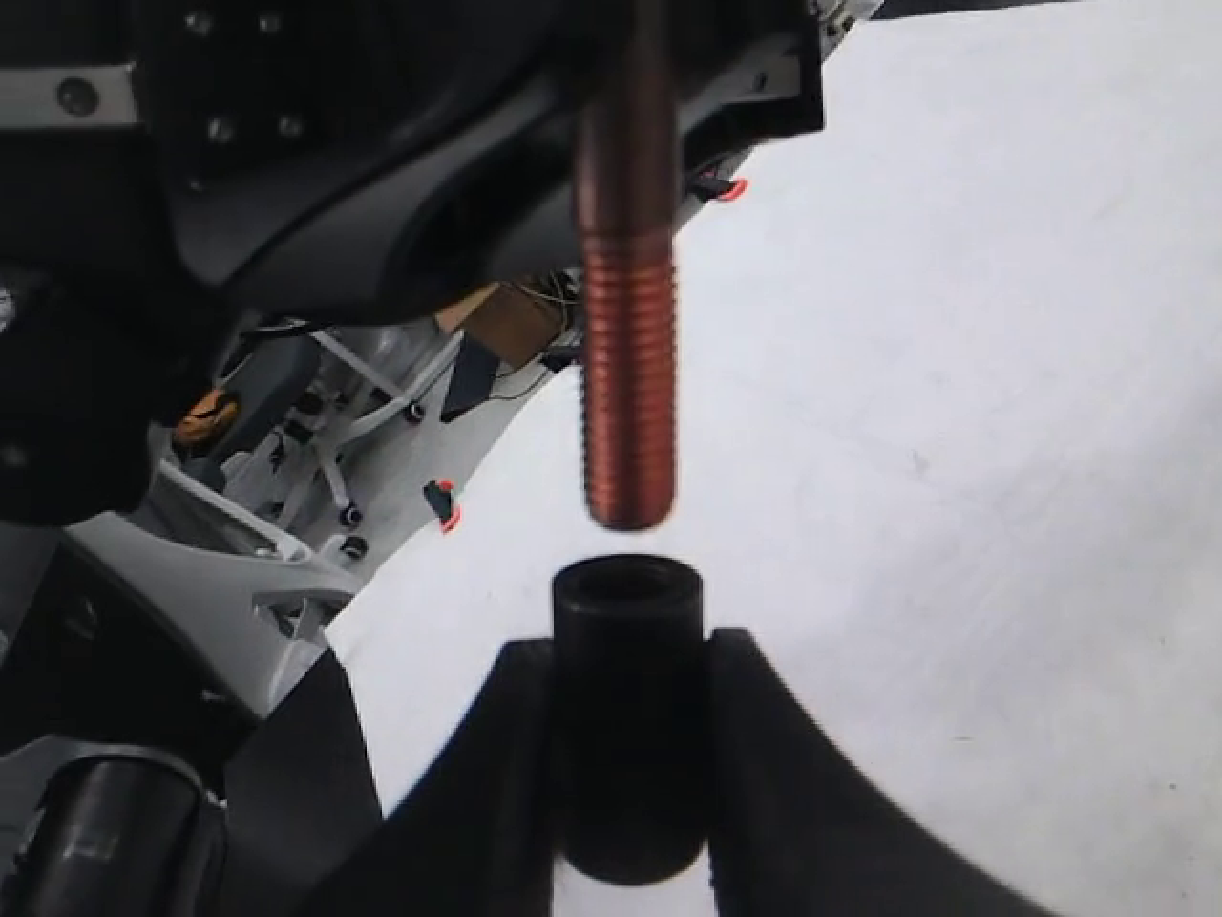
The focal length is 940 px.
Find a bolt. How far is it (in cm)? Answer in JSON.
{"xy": [629, 365], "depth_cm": 9.0}
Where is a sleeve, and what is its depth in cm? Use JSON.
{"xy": [629, 767], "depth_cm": 10.2}
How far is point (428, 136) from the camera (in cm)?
9.2
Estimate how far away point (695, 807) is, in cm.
10.6
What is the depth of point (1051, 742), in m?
0.29
